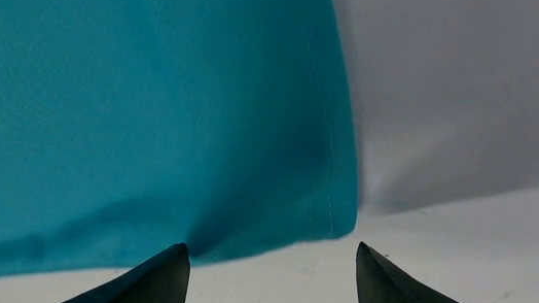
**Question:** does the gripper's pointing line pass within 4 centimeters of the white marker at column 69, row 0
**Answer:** No white marker in this image.

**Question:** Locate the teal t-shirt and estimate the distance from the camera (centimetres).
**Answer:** column 143, row 104, 13.6 centimeters

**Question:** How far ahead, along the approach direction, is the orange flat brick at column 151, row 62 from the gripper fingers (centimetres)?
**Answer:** No orange flat brick in this image.

